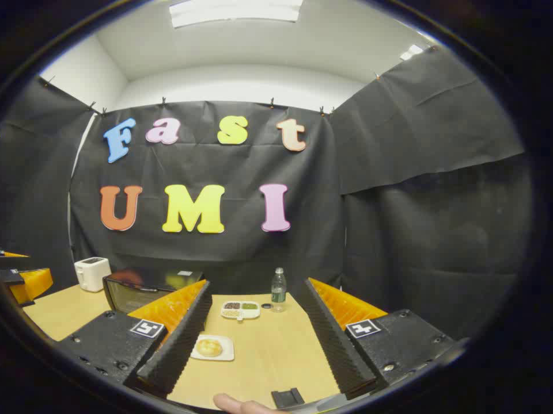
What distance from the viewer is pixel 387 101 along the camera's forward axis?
713 mm

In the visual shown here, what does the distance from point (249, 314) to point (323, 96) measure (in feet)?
6.446

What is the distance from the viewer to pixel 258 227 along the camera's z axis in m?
1.027

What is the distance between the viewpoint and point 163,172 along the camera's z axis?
0.920 meters

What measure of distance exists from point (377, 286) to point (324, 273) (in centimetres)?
36.9

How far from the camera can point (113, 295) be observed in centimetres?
36.1

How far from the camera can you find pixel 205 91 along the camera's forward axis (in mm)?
1132

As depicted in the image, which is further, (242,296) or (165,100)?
(165,100)

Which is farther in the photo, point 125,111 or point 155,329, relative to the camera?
point 125,111

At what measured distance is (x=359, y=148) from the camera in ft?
3.291

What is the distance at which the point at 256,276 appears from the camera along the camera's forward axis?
975 mm

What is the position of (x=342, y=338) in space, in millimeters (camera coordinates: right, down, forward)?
(35, 72, 63)

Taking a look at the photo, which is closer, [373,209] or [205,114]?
[373,209]

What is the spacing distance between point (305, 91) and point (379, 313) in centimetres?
189.9

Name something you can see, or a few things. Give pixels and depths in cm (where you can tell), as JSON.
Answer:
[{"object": "table", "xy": [278, 351]}, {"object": "oven", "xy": [146, 290], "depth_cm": 40.2}, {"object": "tray", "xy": [241, 310], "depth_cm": 63.0}, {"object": "small dark cap", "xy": [265, 306], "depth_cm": 70.3}, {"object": "toaster", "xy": [92, 273]}, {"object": "flat white plate", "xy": [227, 351]}]

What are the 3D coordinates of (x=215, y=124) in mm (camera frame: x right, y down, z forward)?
(-389, -630, 1069)

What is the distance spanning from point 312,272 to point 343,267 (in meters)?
0.217

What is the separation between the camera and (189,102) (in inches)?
40.03
